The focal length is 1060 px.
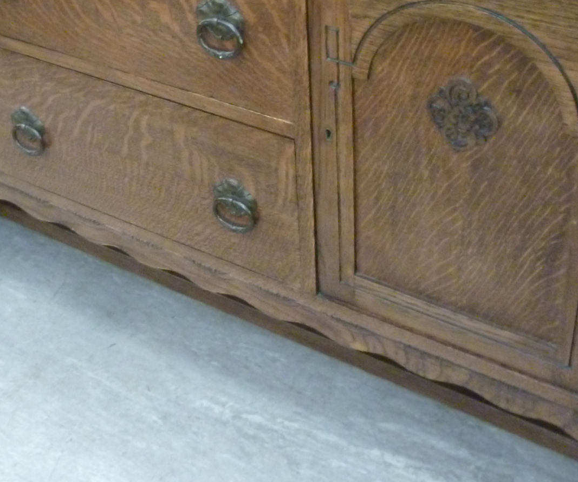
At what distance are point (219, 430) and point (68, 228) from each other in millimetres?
435

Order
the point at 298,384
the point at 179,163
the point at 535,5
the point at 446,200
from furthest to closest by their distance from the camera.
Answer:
the point at 298,384 → the point at 179,163 → the point at 446,200 → the point at 535,5

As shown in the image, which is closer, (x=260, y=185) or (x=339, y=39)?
(x=339, y=39)

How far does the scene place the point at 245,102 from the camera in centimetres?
132

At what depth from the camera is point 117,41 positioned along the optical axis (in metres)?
1.39

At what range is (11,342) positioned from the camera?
1980 mm

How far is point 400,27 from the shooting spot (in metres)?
1.14

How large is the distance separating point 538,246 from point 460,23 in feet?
0.91

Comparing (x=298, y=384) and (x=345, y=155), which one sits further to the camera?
(x=298, y=384)

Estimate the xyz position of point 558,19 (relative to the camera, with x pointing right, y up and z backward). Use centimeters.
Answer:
(26, 22, -103)

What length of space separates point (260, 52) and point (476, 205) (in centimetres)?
31

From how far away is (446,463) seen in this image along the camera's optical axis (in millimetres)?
1746

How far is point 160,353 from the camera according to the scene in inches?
76.6

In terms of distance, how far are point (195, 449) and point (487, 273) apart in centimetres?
70

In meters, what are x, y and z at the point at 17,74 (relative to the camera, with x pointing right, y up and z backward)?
(-0.40, 0.25, -1.55)

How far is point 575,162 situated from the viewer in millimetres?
1111

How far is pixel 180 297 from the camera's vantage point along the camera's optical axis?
2062 mm

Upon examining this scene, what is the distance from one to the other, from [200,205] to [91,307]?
635 millimetres

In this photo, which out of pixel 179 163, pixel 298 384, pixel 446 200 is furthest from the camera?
pixel 298 384

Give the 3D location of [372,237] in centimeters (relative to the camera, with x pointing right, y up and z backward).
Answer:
(11, 1, -135)

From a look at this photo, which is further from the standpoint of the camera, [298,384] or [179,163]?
[298,384]

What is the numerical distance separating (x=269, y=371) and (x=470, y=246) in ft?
2.37

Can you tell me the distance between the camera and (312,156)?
1.32 meters
